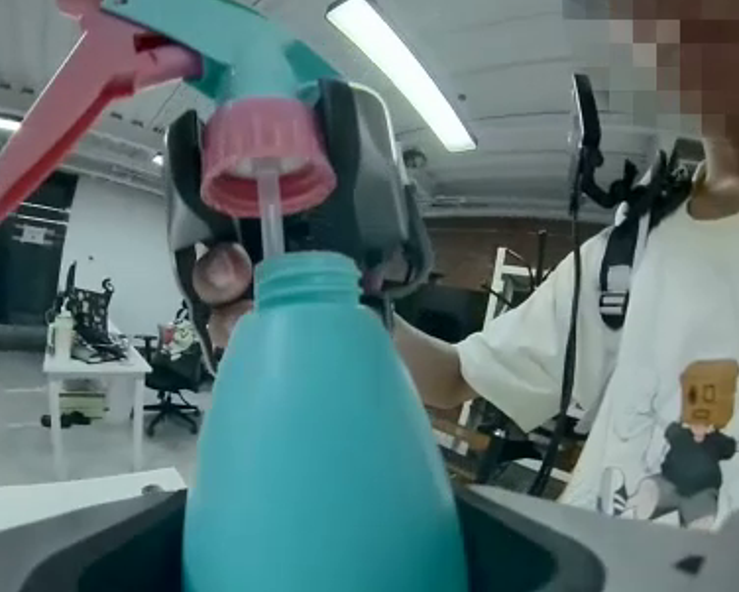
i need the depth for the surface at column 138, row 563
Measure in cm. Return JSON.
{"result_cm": 5.3}

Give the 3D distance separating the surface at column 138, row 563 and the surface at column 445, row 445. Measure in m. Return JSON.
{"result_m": 2.659}

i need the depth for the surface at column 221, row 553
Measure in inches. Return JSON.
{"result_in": 2.3}

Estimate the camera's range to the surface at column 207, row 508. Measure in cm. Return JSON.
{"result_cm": 6.5}

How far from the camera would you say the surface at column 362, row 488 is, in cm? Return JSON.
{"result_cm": 6.9}

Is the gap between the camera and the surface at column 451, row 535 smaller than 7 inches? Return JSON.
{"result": true}

